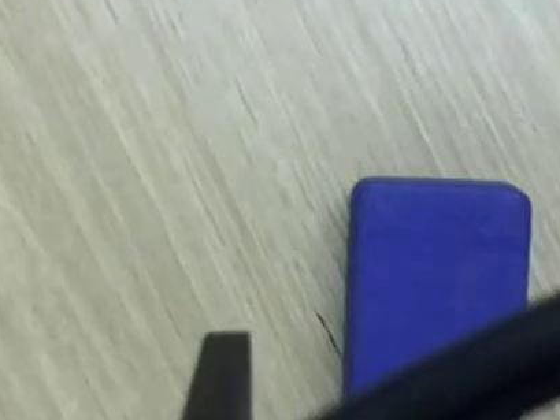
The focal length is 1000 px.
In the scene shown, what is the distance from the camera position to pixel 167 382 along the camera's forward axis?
0.307 metres

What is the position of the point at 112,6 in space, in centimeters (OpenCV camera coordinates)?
(-4.9, -6.0, 30.1)

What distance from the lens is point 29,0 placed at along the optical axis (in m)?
0.302

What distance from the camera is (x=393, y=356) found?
279 millimetres

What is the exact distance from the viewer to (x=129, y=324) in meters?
0.306

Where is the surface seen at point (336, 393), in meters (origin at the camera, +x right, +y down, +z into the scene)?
(0.017, 0.056, 0.305)

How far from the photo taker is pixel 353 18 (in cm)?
29.8

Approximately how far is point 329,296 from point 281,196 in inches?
1.32

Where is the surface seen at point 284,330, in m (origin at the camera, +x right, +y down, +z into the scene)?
(0.001, 0.037, 0.304)

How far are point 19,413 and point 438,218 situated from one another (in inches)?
5.57

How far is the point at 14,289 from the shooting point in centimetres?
30.7

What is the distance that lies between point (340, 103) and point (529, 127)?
5.7 centimetres

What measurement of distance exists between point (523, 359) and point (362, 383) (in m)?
0.199

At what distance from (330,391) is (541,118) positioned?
0.104 meters

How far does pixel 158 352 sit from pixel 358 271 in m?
0.071

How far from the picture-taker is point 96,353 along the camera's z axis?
30.7 centimetres

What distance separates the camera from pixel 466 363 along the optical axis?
8.6 centimetres

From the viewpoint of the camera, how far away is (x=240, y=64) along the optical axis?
30.0 centimetres
